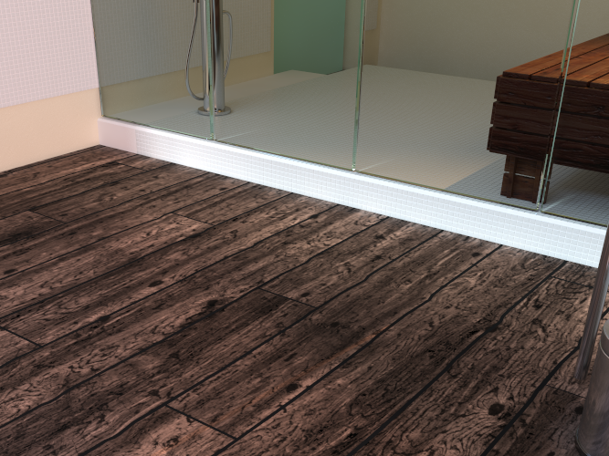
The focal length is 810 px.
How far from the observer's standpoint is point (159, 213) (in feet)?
9.48

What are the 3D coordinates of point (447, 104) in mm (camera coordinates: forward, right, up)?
(2661, 463, 399)

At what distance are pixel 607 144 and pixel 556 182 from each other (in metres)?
0.20

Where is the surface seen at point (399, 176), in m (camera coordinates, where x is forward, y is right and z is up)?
(2.86, 0.33, 0.18)

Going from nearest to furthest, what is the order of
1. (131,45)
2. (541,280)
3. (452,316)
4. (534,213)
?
(452,316) < (541,280) < (534,213) < (131,45)

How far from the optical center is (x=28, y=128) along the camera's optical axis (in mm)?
3372

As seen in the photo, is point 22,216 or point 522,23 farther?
point 22,216

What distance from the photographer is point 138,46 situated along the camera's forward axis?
3.40m

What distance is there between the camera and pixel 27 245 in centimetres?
260

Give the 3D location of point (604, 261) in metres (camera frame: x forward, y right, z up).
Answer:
(1.72, 0.63, -0.07)

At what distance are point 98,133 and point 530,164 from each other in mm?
2011

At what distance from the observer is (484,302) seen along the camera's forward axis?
2.29 metres

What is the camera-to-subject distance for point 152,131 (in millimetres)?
3486

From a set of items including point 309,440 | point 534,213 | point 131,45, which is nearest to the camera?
point 309,440

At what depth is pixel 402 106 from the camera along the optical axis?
2762 millimetres

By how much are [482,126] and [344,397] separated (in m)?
1.16

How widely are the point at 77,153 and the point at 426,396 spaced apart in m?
2.27

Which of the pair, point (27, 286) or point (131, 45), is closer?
point (27, 286)

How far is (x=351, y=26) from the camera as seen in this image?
9.11 feet

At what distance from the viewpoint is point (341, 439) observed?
1.69m

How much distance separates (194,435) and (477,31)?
154 centimetres

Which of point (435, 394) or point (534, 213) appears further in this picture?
point (534, 213)

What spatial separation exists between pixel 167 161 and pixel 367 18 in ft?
3.83
